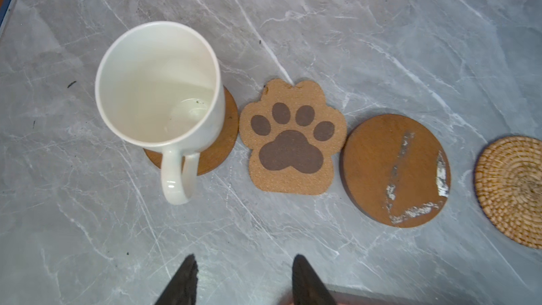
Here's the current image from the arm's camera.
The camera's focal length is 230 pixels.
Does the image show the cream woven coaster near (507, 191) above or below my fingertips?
above
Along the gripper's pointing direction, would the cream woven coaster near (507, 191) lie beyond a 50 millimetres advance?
yep
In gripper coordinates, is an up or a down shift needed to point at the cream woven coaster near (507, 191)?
down
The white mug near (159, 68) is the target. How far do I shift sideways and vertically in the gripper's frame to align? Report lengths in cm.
left 7.0 centimetres and up 5.1 centimetres
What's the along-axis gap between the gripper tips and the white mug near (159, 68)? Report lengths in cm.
about 13.9 centimetres
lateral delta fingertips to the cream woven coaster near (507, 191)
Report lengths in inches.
right 10.7 inches
